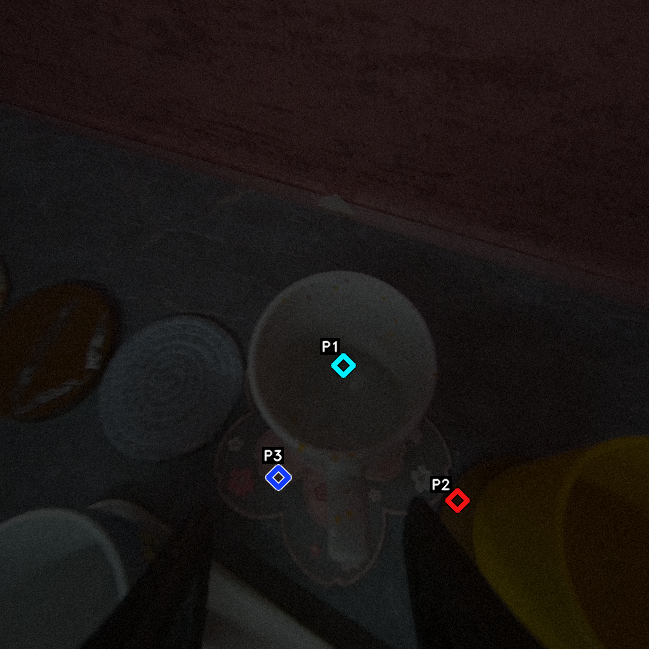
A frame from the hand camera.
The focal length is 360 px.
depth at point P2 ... 221 millimetres
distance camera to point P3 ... 242 millimetres
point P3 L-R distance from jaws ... 17 millimetres left
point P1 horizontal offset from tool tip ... 29 millimetres right
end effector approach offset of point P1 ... 166 millimetres
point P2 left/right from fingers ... 93 millimetres right
